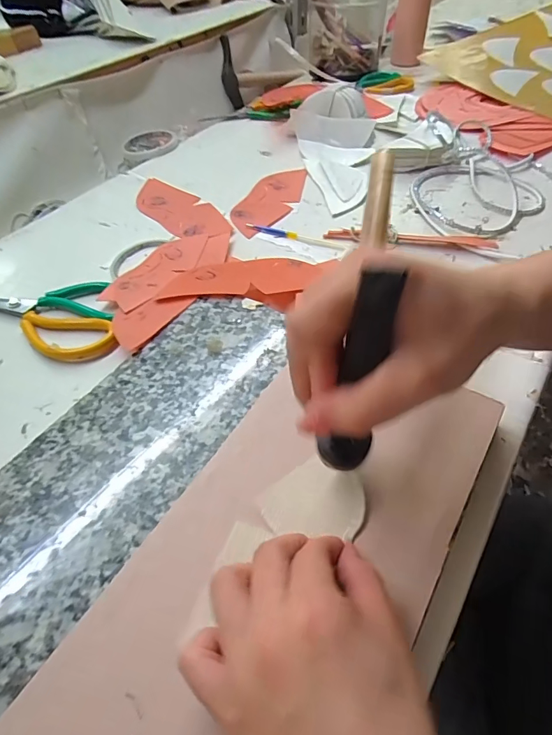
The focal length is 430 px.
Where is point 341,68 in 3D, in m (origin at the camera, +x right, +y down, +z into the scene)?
(0.130, -0.595, 0.849)

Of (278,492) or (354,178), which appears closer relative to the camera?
(278,492)

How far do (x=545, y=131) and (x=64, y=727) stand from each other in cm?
86.6

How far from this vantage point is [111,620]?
0.236m

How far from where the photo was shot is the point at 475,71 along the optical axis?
78.0cm

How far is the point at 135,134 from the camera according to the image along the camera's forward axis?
27.65 inches

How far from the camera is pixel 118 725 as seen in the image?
0.676ft

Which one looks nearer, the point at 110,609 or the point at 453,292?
the point at 453,292

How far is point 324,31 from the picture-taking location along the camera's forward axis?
83.7 centimetres

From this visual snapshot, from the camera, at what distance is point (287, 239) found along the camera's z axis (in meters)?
0.501

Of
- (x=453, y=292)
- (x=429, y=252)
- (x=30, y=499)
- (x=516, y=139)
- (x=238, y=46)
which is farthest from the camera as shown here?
(x=238, y=46)

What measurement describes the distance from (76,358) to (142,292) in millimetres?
92

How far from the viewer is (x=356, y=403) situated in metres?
0.189

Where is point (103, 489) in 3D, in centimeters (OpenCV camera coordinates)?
(-11.6, 8.2, 28.6)

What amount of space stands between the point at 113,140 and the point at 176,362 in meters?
0.520

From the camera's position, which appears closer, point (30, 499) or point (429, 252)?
point (30, 499)

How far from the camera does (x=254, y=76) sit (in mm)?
835

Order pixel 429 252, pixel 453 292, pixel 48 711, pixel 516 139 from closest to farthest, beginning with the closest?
pixel 453 292 → pixel 48 711 → pixel 429 252 → pixel 516 139

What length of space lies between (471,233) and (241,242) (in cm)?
26.6

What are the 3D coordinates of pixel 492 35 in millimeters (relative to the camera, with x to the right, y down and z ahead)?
(442, -679, 872)

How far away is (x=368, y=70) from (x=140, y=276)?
2.353ft

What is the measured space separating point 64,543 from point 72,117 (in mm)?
638

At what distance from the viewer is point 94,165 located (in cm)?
68.0
